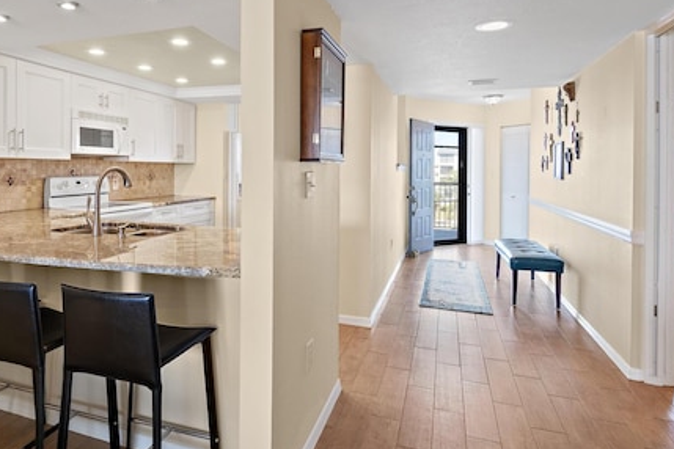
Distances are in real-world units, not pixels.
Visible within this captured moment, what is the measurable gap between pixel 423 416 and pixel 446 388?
1.30ft

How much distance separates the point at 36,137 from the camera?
3.46 meters

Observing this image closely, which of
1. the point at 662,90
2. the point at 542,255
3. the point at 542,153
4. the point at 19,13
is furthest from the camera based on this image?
the point at 542,153

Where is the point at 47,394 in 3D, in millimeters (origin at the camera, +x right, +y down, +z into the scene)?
(-1511, 887, 2259)

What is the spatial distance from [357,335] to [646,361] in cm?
184

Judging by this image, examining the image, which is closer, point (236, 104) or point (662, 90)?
point (662, 90)

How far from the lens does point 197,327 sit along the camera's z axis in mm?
1966

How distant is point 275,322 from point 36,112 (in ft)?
10.4

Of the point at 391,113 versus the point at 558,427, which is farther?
the point at 391,113

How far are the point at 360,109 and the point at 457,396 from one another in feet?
7.26

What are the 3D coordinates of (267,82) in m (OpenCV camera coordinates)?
(-0.26, -0.52, 1.59)

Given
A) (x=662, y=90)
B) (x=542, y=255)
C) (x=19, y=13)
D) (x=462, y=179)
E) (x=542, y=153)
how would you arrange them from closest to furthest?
(x=19, y=13)
(x=662, y=90)
(x=542, y=255)
(x=542, y=153)
(x=462, y=179)

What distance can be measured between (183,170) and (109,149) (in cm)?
175

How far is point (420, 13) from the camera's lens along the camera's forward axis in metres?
2.47

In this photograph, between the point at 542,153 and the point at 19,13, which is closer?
the point at 19,13

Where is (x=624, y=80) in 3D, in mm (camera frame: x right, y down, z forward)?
(1895, -976, 3227)

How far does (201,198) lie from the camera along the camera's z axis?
579 centimetres

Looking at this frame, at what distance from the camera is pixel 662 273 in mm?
3076

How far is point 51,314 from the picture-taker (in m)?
1.97

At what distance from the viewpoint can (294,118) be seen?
184 centimetres

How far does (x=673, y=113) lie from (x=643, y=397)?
5.55 ft

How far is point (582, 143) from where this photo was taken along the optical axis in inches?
161

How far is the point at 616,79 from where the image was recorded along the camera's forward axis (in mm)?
3354
